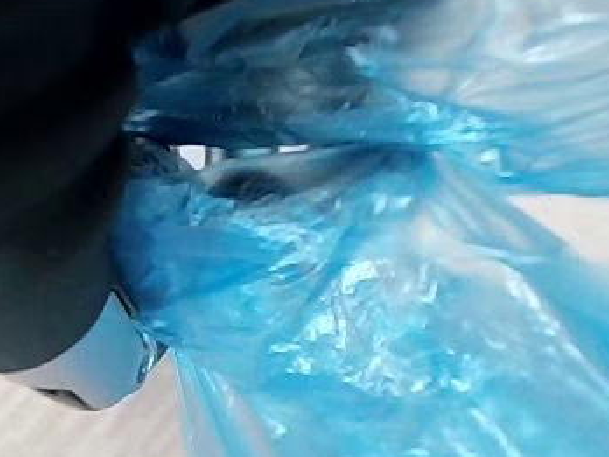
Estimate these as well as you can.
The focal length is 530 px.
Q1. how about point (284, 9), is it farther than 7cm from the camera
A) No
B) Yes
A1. B

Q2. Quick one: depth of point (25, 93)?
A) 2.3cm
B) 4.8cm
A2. B

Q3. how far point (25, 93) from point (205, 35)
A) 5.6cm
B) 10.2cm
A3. A

